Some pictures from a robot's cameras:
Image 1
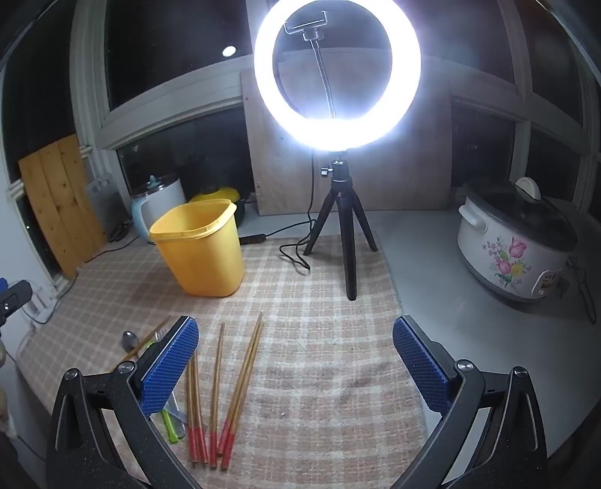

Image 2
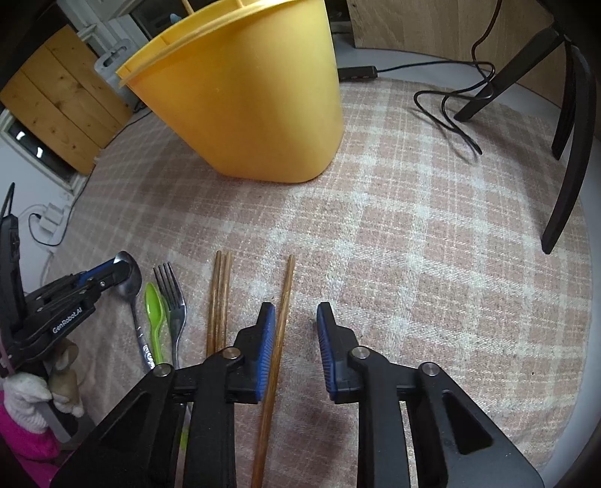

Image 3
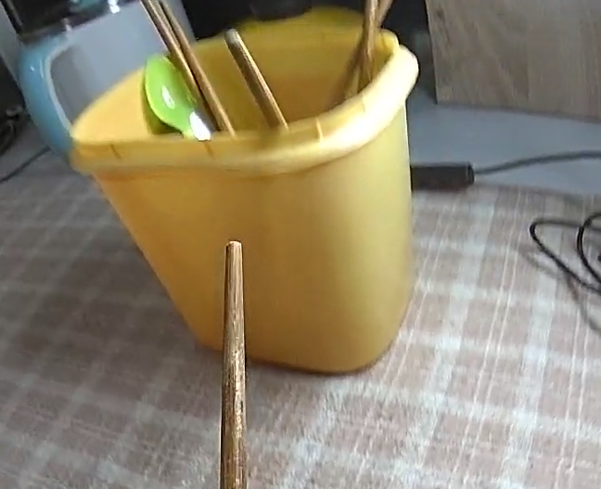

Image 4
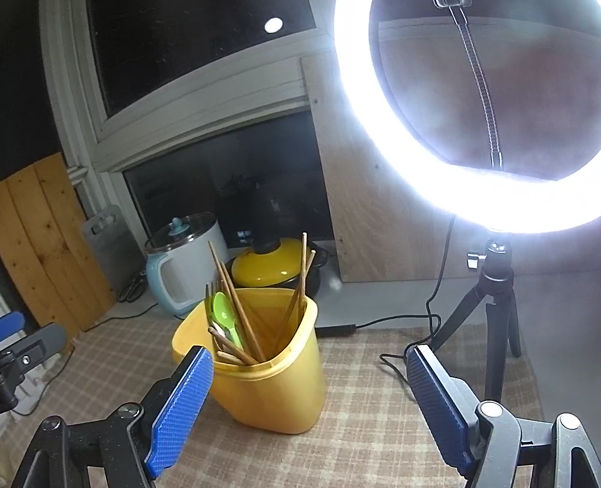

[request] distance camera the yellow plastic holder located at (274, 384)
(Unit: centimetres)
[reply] 24.0 centimeters
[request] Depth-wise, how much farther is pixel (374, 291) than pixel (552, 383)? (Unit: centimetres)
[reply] 27.2 centimeters
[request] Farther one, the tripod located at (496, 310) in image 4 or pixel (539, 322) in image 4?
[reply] pixel (539, 322) in image 4
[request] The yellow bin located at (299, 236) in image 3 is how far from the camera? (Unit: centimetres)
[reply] 22.0 centimeters
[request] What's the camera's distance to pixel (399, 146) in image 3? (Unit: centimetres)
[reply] 23.4 centimeters
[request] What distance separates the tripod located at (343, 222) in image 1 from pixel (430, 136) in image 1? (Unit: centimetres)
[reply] 40.2 centimeters
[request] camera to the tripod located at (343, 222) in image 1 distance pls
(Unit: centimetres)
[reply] 33.6 centimeters
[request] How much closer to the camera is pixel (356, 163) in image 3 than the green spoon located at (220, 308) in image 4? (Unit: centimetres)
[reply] 13.3 centimeters
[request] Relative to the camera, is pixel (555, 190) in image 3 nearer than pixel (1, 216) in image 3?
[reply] yes
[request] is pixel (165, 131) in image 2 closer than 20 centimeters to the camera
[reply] no
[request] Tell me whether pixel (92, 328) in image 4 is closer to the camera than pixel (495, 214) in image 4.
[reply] no
